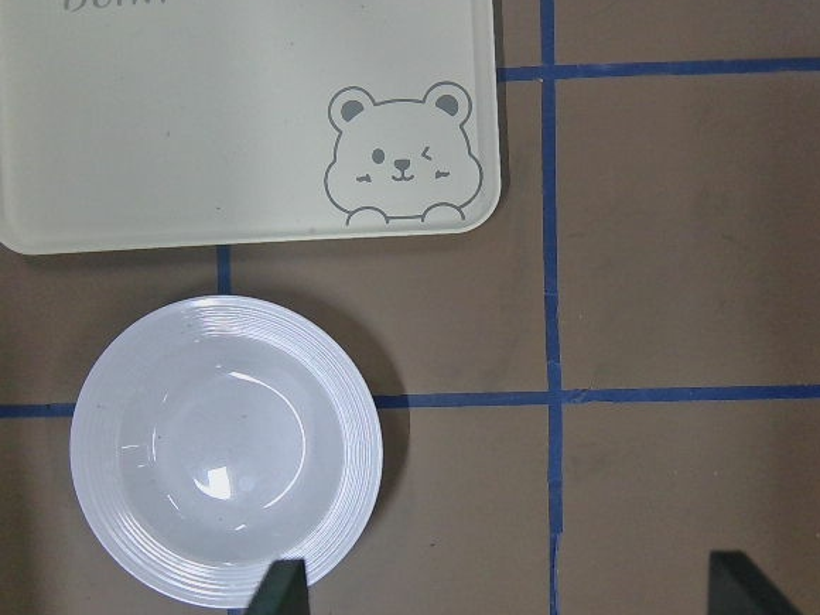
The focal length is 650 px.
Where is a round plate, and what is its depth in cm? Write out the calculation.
Position in the image: (228, 453)
Endpoints: (80, 499), (371, 398)
Size in the image = √((371 - 80)² + (499 - 398)²) = 308 px
True size ≈ 22.3 cm
Distance = focal length · true size / size in the image = 650 · 22.3 / 308 = 47.1 cm
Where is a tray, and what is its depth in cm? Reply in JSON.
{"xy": [171, 119], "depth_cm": 47.9}
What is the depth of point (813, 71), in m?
0.467
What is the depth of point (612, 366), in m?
0.479
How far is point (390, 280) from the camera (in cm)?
48.1
